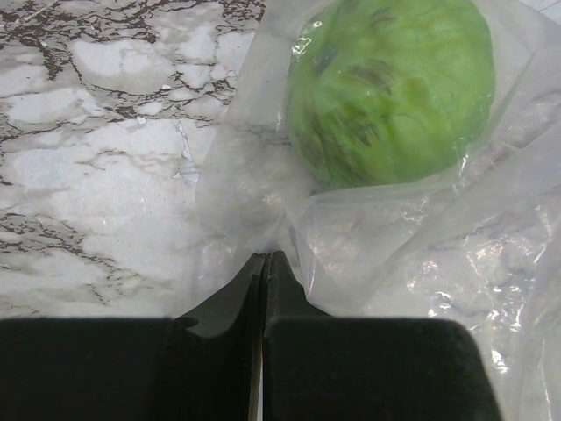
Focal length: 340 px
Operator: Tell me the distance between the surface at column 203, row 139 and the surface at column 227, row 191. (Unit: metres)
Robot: 0.025 metres
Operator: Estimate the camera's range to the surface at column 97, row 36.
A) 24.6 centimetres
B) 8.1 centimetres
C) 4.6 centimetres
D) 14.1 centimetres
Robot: D
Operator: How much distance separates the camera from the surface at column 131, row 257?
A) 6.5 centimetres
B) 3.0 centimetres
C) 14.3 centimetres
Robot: C
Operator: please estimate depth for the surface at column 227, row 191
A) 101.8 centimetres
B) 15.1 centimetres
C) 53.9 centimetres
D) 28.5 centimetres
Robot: B
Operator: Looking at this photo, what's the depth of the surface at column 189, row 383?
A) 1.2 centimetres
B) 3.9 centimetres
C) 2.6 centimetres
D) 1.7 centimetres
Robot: B
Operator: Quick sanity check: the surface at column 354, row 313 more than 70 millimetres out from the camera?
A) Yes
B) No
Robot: A
